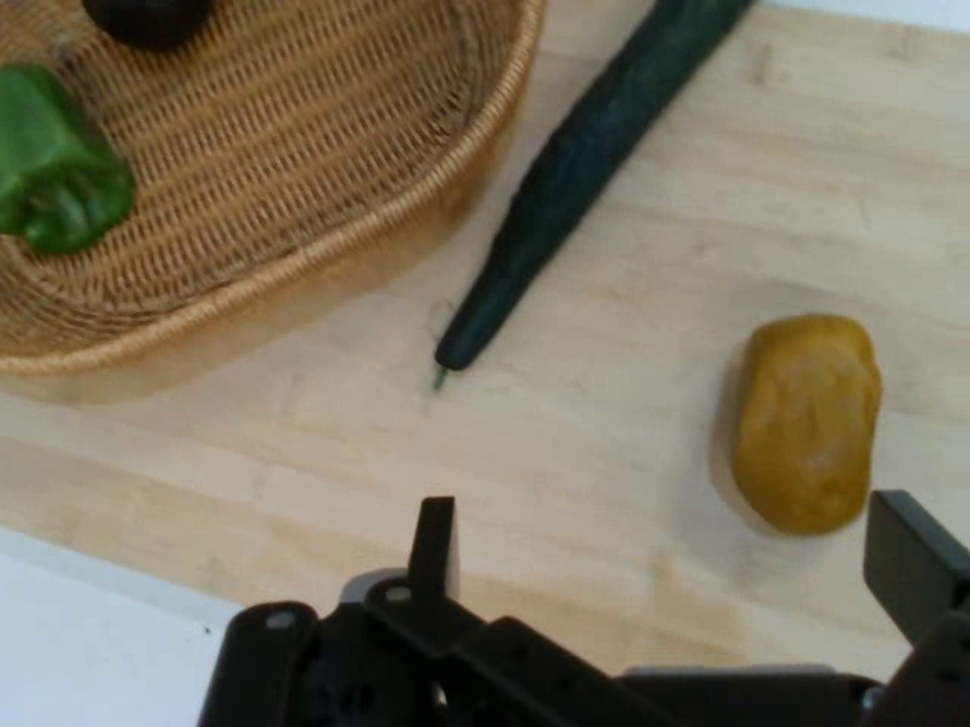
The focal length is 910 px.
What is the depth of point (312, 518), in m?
0.45
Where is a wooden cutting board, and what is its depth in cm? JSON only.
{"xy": [638, 439], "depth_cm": 42.5}
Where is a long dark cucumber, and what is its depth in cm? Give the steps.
Position in the image: (585, 167)
Edges: (541, 149), (600, 194)
Span in pixels = sqrt((600 - 541)^2 + (194 - 149)^2) = 74 px
Real span: about 3.5 cm
Depth = focal length * real span / span in pixels = 910 * 3.5 / 74 = 43.0 cm
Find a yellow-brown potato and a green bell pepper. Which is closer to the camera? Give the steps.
Yellow-brown potato: pixel (805, 421), depth: about 36.6 cm
Green bell pepper: pixel (55, 158), depth: about 42.8 cm
Depths: 36.6 < 42.8
Closer: yellow-brown potato
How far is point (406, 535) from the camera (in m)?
0.44
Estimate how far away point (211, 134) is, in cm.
48.7
